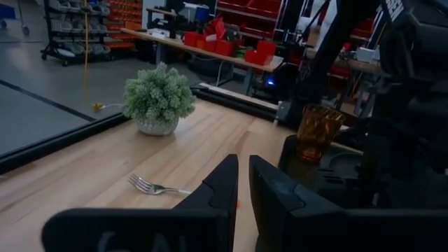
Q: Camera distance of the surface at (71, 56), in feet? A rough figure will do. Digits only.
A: 12
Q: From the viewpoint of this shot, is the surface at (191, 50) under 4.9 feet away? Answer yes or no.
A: no
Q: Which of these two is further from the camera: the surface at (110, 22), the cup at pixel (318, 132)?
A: surface at (110, 22)
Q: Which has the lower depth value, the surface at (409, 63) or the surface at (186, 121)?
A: surface at (409, 63)
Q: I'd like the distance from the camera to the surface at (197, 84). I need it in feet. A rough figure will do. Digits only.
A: 3
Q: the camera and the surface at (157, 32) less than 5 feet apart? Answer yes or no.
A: no
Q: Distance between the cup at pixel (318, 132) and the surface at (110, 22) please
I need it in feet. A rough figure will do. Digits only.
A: 16
